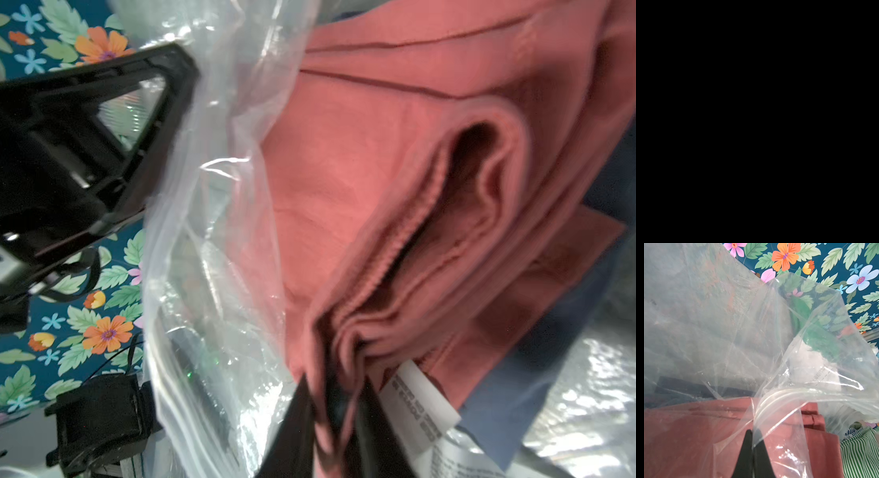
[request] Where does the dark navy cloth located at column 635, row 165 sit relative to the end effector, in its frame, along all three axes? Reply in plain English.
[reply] Estimate: 97 millimetres to the right, 68 millimetres up and 22 millimetres forward.
